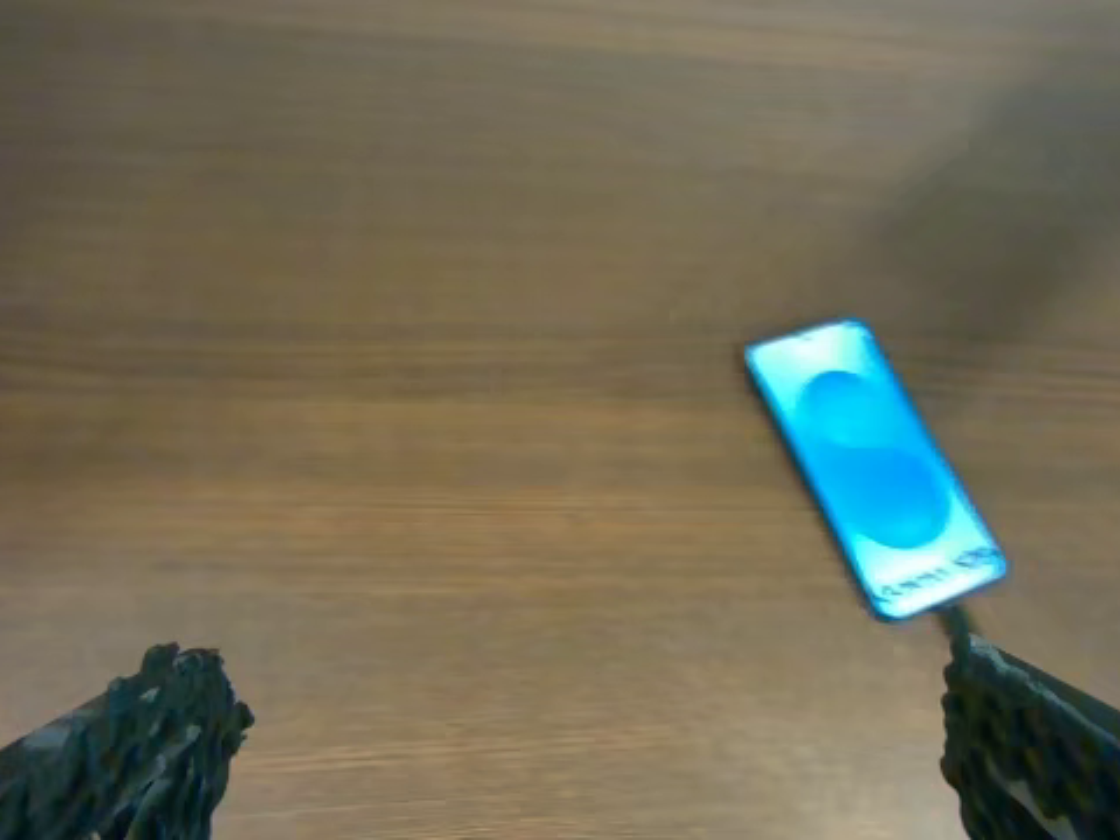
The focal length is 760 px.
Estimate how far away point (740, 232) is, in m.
0.461
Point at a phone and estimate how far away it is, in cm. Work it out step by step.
Position in the image: (908, 526)
Endpoints: (808, 329), (948, 601)
Size in the image = sqrt((948 - 808)^2 + (601 - 329)^2) = 306 px
Real size ≈ 15.8 cm
Distance from the camera = focal length * real size / size in the image = 760 * 15.8 / 306 = 39.2 cm
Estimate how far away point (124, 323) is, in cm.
38.0
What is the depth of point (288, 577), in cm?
33.5
